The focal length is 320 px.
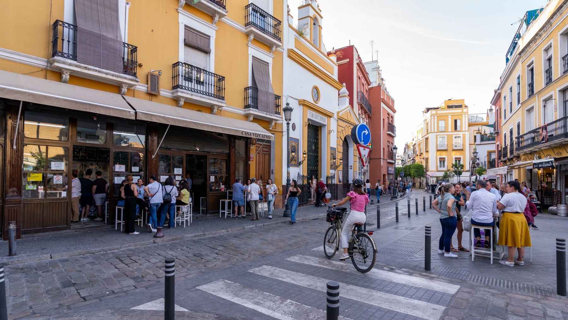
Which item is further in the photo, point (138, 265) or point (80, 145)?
point (80, 145)

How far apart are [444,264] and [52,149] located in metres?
10.3

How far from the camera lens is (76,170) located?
33.4 ft

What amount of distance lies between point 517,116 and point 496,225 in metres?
21.5

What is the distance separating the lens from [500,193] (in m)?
15.1

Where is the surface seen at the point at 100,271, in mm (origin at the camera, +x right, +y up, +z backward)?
(-3347, -2035, -5910)

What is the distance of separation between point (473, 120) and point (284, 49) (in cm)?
6082

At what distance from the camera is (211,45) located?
13.6 meters

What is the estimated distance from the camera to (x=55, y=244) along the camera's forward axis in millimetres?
7625

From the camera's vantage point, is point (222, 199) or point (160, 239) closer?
point (160, 239)

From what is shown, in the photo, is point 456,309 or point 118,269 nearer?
point 456,309

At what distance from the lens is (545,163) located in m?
17.3

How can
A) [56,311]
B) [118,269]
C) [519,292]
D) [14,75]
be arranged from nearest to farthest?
[56,311] < [519,292] < [118,269] < [14,75]

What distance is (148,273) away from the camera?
589 cm

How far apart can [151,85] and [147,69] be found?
572 millimetres

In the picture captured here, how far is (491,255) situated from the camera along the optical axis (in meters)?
6.68

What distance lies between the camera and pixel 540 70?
66.0ft

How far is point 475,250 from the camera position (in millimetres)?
7172

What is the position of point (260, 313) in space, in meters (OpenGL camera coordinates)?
(-0.30, -2.00, -4.22)

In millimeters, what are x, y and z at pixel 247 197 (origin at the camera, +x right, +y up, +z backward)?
(-1555, -1575, -13680)

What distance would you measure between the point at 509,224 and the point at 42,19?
12387 millimetres

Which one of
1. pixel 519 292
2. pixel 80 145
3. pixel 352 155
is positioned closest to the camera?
pixel 519 292

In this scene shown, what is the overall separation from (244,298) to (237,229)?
6.01m
